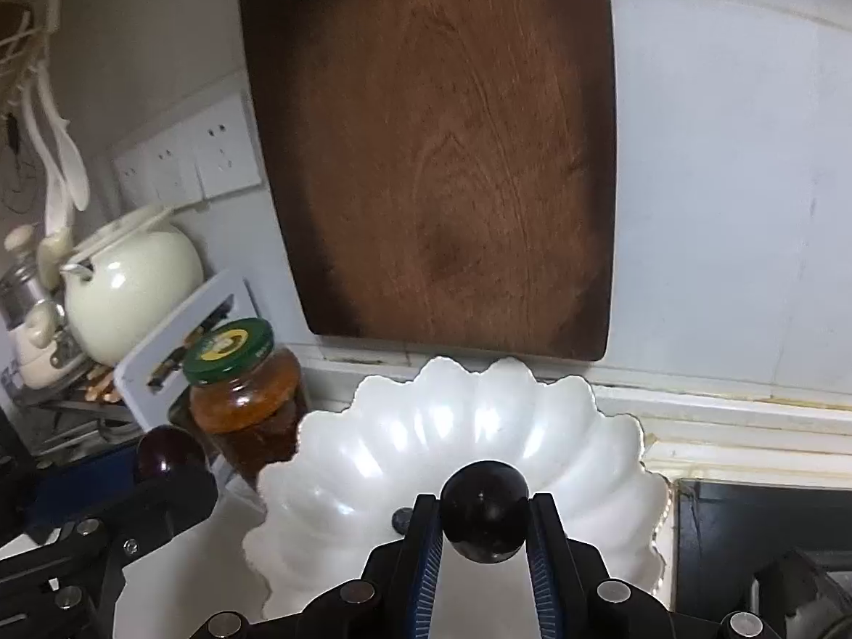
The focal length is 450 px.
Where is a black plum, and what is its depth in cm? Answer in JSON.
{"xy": [485, 519], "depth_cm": 11.3}
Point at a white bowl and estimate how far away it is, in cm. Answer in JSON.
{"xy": [369, 461], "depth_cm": 36.5}
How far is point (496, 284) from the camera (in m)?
0.313
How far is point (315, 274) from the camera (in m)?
0.355
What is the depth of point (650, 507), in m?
0.266
